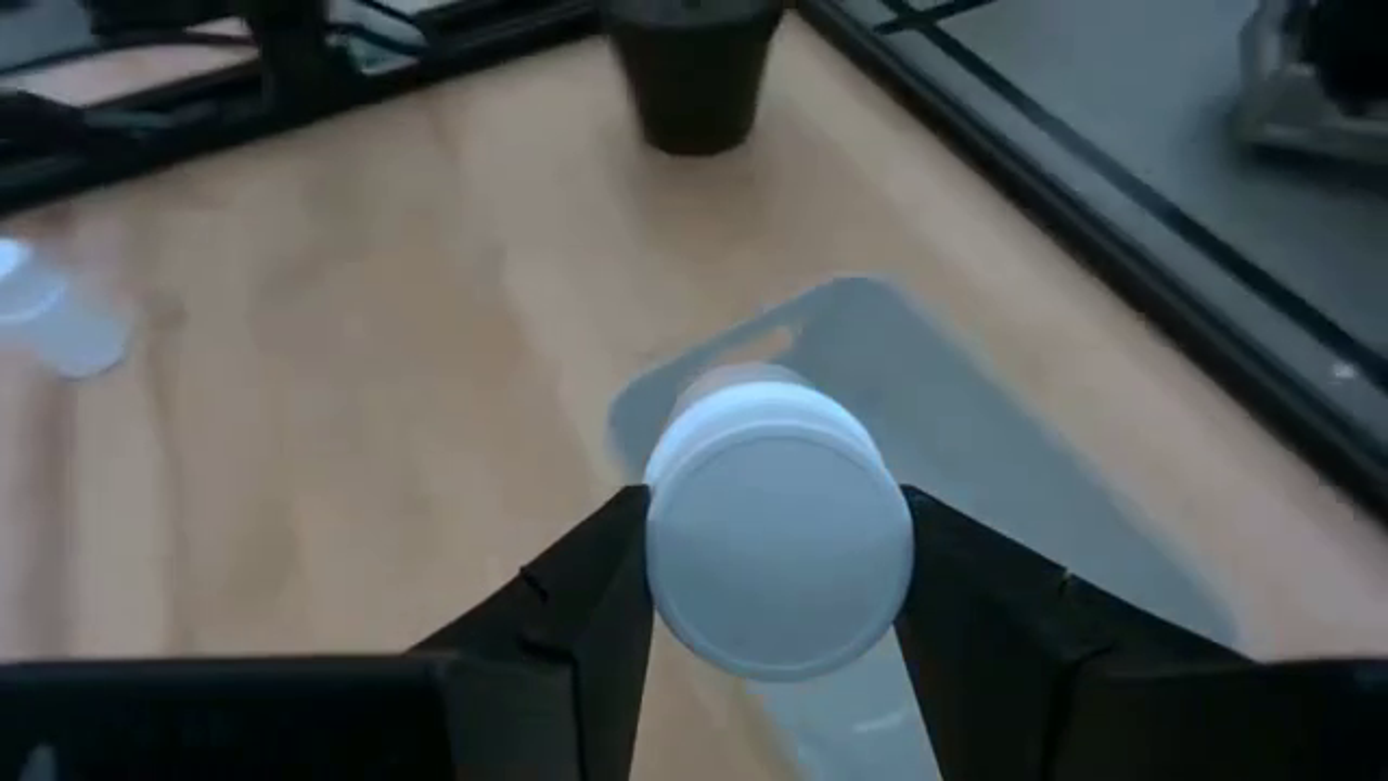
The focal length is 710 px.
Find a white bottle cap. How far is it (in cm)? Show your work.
Position in the image: (777, 523)
Edge pixels: (774, 380), (784, 679)
Span in pixels = sqrt((784 - 774)**2 + (679 - 380)**2) = 299 px
Real span ~ 4.1 cm
Distance from the camera = focal length * real span / span in pixels = 710 * 4.1 / 299 = 9.7 cm
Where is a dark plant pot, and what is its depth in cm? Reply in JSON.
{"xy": [690, 44], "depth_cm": 38.8}
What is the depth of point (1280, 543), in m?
0.308
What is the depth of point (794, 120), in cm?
48.7
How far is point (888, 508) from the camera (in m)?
0.091
